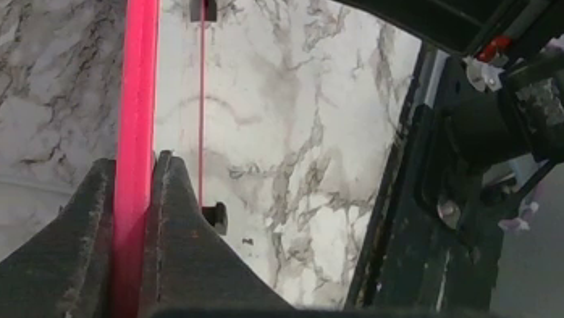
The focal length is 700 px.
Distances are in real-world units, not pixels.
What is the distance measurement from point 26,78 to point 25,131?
0.033 m

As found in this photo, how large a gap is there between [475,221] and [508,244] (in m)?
0.050

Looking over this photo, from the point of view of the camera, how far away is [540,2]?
0.324 metres

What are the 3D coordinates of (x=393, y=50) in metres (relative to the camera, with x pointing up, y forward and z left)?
(0.103, 0.675, -0.102)

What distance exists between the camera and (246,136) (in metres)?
0.504

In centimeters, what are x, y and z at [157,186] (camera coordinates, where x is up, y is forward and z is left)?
(-0.5, 12.0, 2.2)

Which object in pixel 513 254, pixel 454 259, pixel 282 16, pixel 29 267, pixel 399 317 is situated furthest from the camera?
pixel 513 254

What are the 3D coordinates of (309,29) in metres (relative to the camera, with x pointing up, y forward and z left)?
(0.110, 0.596, -0.022)

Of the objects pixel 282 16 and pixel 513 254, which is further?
pixel 513 254

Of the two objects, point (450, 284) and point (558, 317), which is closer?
point (450, 284)

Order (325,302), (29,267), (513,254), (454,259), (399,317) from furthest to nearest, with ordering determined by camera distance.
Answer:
(513,254) → (454,259) → (325,302) → (29,267) → (399,317)

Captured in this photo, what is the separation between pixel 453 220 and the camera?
636 mm

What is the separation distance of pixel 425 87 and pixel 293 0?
16.5cm

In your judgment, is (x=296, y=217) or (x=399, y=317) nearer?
(x=399, y=317)

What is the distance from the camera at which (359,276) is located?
544 mm

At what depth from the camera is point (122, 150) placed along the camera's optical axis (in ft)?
0.383

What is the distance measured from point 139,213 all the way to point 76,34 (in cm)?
34.3

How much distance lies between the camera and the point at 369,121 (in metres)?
0.613

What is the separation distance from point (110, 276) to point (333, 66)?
53.2cm

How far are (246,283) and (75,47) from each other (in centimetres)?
36.8

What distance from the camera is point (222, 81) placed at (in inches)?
19.77

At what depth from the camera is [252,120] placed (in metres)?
0.515

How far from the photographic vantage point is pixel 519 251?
70.0cm
